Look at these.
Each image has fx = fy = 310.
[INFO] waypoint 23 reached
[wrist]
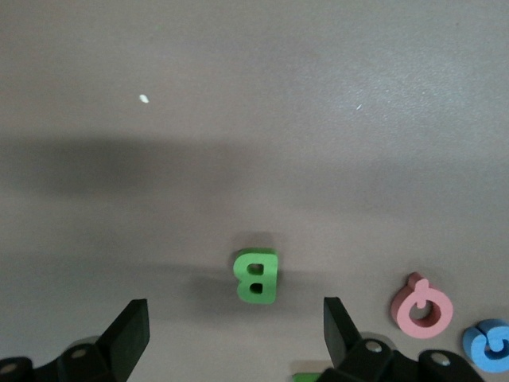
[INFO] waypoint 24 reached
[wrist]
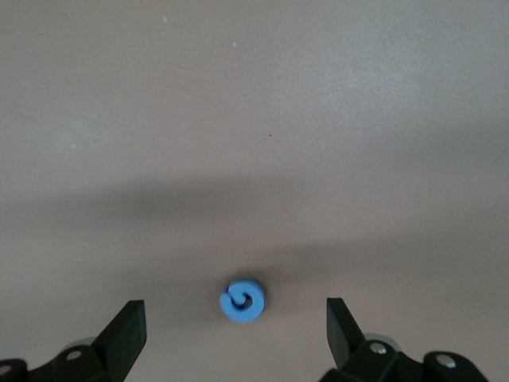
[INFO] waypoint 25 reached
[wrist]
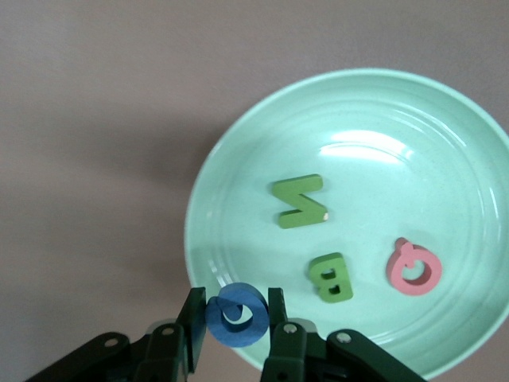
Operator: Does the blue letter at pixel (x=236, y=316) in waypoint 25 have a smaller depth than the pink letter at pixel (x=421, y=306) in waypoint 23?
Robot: yes
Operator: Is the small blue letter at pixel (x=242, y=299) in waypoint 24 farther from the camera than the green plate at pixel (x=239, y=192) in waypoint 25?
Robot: yes
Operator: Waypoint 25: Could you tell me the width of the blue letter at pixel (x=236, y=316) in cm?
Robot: 3.1 centimeters
